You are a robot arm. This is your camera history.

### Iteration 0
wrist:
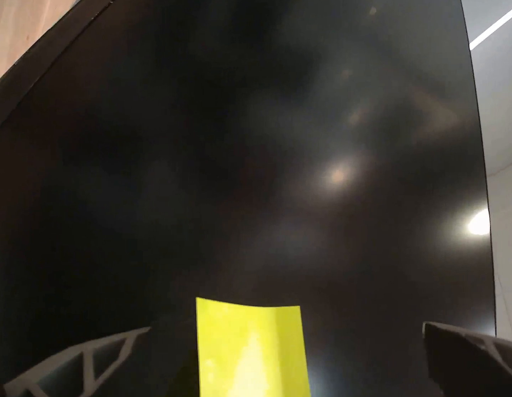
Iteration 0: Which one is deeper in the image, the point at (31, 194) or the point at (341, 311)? point at (341, 311)

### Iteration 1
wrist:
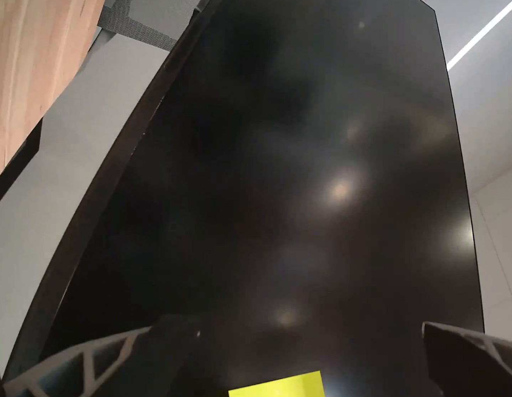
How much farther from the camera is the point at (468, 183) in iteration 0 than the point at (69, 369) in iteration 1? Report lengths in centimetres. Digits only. 22.9
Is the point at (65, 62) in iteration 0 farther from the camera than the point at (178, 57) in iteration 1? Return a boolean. false
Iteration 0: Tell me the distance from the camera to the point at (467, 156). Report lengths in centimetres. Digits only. 32.1
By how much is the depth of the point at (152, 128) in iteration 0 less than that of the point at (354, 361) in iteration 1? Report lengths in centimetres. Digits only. 4.7
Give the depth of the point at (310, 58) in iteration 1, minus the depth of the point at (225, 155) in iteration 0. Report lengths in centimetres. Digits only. 18.6
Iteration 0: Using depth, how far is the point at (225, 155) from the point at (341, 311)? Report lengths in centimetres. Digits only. 10.8
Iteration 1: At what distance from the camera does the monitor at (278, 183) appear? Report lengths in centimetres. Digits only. 27.9
